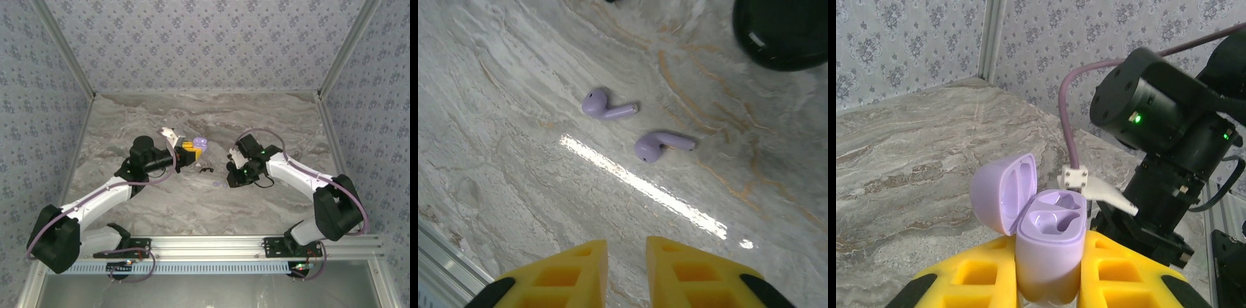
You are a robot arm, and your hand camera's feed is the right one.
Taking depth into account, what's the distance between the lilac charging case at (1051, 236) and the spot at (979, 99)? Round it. 26 inches
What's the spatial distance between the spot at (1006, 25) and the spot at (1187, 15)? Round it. 19 inches
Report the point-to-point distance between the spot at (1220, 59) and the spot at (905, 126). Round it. 20 inches
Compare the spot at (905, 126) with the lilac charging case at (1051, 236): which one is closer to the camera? The lilac charging case at (1051, 236)
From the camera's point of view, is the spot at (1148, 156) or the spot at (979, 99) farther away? The spot at (979, 99)
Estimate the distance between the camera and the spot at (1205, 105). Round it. 7 inches
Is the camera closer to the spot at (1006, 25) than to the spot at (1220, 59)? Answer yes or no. No
